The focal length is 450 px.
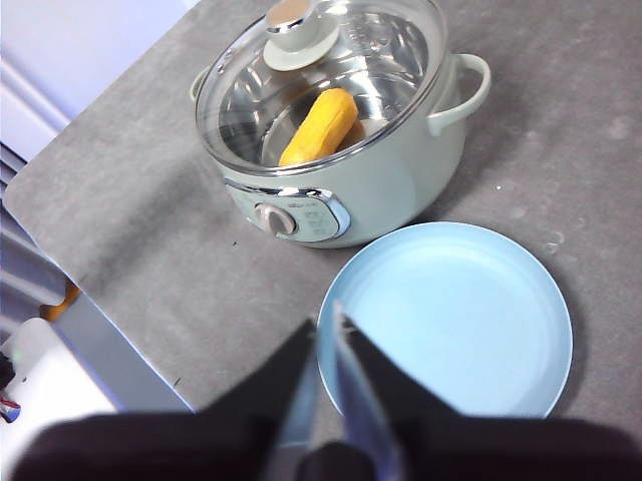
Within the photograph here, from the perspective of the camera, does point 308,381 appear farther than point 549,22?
No

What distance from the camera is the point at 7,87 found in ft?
4.06

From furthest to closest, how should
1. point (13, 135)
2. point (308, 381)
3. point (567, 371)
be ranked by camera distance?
point (13, 135)
point (567, 371)
point (308, 381)

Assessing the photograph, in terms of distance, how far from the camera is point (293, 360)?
0.326ft

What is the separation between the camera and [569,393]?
0.33 m

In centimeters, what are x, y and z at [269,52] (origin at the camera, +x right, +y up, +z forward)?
(-6.1, 18.9, 46.0)

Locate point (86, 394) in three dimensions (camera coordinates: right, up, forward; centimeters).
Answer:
(-25.9, -16.7, 48.6)

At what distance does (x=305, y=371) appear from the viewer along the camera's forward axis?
0.311 feet

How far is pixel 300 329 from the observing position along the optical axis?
4.74 inches

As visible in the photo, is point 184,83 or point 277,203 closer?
point 277,203

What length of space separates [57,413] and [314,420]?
0.30 m

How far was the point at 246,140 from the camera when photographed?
0.47 metres

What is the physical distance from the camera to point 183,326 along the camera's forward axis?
0.48m

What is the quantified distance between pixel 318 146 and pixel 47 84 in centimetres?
120.9

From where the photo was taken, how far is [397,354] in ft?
1.25

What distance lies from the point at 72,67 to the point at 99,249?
971mm

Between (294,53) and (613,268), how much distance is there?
34.4 centimetres

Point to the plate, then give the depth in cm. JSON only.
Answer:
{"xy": [501, 302], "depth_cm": 37.4}
